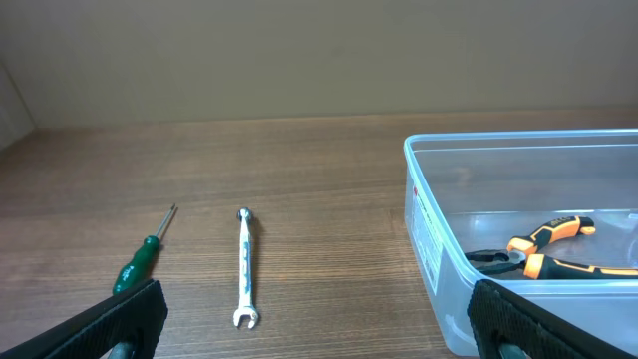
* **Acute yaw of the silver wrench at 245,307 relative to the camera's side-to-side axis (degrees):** 82
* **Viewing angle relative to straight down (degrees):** 56
